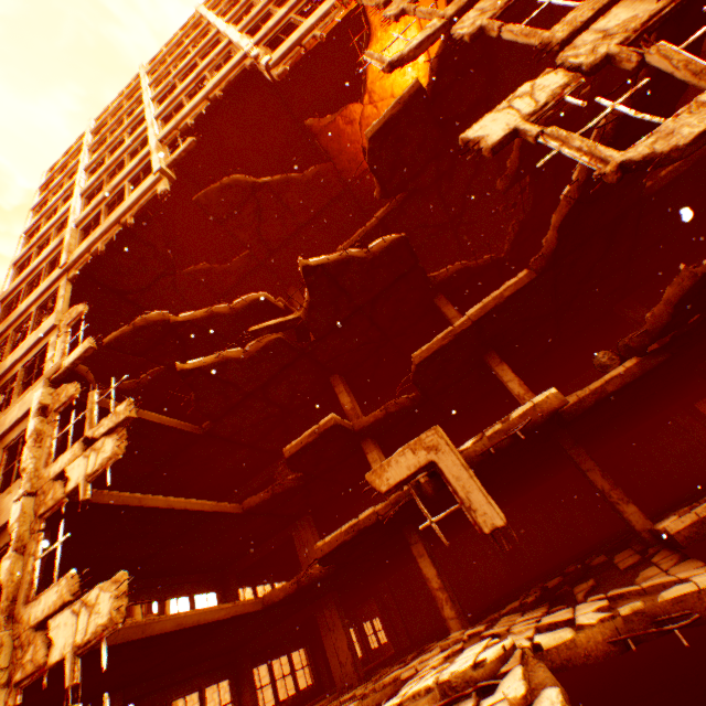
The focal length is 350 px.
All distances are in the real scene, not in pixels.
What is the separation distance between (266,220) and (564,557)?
18.5m

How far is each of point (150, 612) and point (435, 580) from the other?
3221cm

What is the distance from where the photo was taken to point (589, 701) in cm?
1020

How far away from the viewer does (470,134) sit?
221 inches

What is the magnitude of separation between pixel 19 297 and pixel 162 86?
12.0 m

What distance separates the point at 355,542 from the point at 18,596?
7014mm

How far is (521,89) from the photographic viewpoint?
18.0 ft

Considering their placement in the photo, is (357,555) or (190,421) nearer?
(357,555)

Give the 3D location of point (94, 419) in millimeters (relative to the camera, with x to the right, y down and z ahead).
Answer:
(-5685, 1467, 7758)

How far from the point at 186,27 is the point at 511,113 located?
2675 centimetres

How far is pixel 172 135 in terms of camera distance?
535 inches

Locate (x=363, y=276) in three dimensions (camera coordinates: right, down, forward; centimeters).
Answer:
(33, -239, 1100)

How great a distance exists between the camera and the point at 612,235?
9.45 meters

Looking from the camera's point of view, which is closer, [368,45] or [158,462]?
[368,45]

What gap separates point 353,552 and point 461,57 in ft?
48.3

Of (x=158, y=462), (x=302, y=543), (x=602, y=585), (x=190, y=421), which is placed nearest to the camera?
(x=602, y=585)

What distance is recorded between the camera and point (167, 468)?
14.0 meters

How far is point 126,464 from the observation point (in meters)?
12.8

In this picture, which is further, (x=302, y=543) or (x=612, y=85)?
(x=302, y=543)

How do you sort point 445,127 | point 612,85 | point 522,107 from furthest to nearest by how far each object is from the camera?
1. point 445,127
2. point 612,85
3. point 522,107

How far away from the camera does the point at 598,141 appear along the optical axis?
6.59m

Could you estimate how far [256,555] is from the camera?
50.9 feet

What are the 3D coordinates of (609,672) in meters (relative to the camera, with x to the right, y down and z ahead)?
(8.23, 10.25, 11.33)
